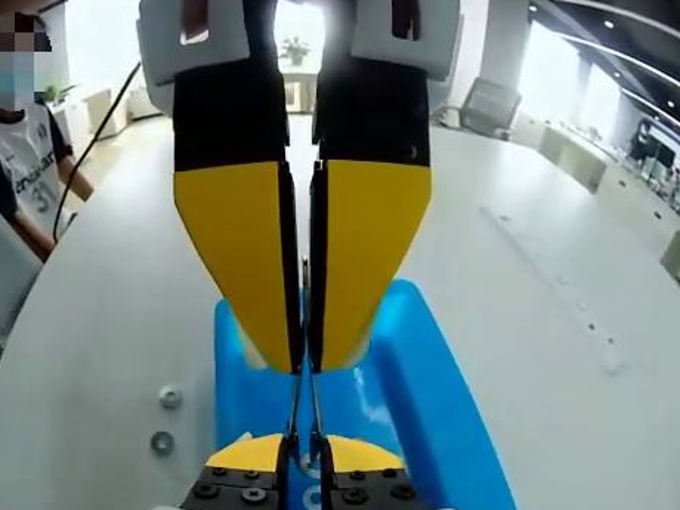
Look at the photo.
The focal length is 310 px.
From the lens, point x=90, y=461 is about 111 millimeters away.
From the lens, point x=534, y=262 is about 333 millimeters away.
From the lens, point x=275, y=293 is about 62 millimeters away.
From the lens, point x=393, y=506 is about 57 millimeters away.
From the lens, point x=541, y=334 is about 241 millimeters away.
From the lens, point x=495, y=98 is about 2074 millimeters away.
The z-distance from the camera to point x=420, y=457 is 148 millimeters.
